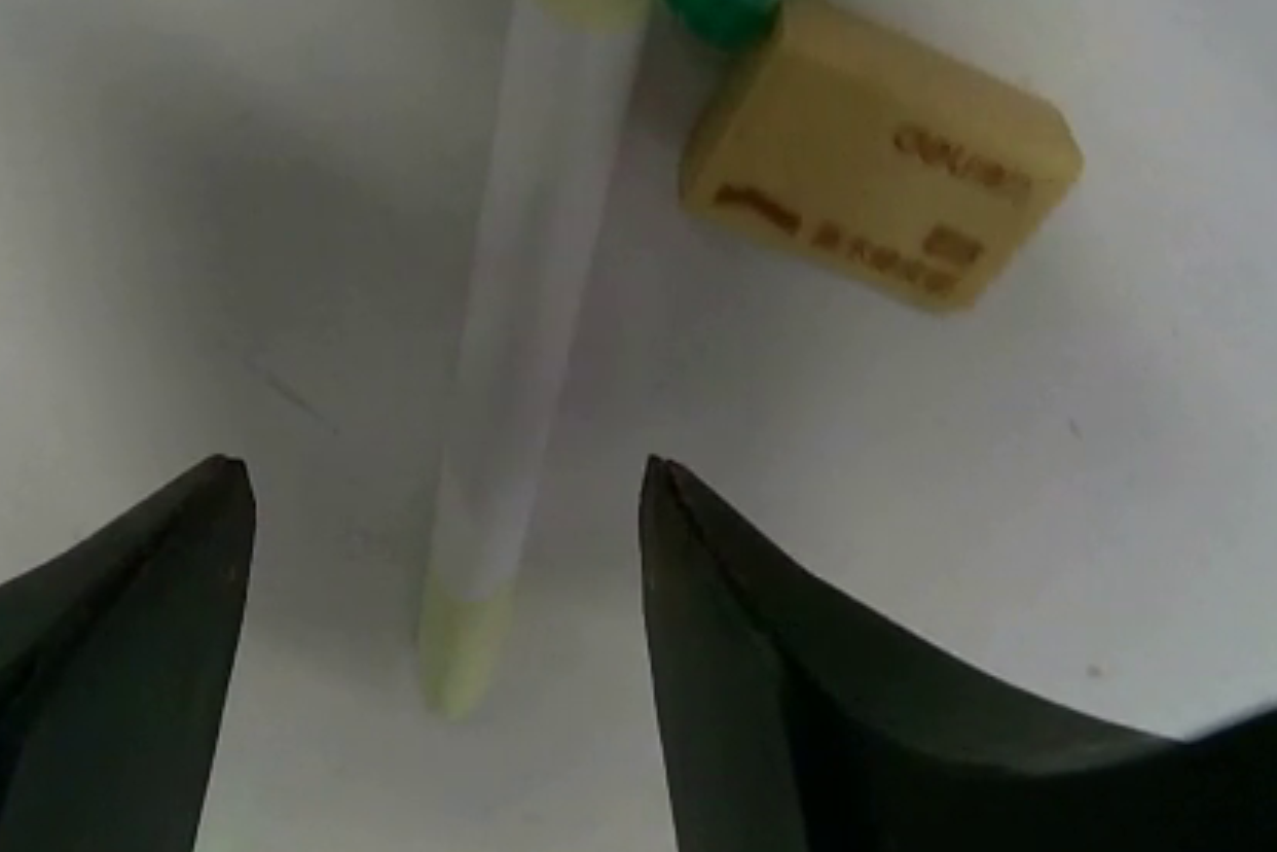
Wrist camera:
How far does the yellow eraser located at <852, 146> lie from the point of view of this shot, in centimetres? A rough figure will do. Leave out the unit.
11
need width of the yellow eraser located at <852, 146>
Give it in centimetres. A rough figure will do. Leave out the unit.
2
The length of the yellow eraser located at <852, 146> is what, in centimetres? A rough figure will do. Leave out the unit.
3
